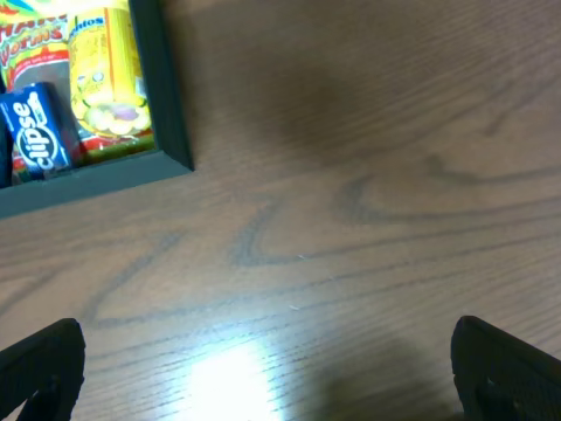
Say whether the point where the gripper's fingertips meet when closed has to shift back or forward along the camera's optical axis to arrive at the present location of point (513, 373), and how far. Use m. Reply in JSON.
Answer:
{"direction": "back", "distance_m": 0.023}

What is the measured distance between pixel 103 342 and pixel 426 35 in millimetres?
371

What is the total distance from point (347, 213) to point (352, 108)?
0.288ft

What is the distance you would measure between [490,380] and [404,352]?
0.241 m

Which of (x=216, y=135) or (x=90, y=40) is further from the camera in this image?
(x=216, y=135)

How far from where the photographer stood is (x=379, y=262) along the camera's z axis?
307 millimetres

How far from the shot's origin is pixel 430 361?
30.0 centimetres

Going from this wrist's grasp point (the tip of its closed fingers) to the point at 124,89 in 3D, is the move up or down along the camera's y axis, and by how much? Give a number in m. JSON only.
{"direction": "up", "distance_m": 0.114}

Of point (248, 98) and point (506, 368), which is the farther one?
point (248, 98)

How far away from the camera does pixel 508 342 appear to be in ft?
0.251

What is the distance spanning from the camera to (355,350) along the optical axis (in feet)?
0.991

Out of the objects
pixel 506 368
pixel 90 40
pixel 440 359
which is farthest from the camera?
pixel 440 359

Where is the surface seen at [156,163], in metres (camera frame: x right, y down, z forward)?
(-0.087, -0.033, 0.259)

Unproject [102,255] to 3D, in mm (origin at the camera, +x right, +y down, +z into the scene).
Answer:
(-151, 38, 313)

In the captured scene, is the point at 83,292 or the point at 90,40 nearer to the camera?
the point at 90,40

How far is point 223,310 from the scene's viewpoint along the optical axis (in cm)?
30.7

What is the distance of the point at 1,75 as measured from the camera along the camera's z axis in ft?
1.029

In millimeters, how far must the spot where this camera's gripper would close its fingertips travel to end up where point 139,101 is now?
209

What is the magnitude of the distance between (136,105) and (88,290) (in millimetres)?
164

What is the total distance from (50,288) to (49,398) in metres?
0.270

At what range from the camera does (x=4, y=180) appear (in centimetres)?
29.7

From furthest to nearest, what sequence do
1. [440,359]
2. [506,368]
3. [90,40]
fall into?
[440,359] → [90,40] → [506,368]

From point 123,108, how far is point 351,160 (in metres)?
0.178

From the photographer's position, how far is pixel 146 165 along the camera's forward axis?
0.260m

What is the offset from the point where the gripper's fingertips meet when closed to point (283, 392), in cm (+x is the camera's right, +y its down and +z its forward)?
(0.7, 11.0, 20.6)

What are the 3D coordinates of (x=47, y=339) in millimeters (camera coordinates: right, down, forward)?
(-51, 28, 81)

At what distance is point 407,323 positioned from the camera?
303mm
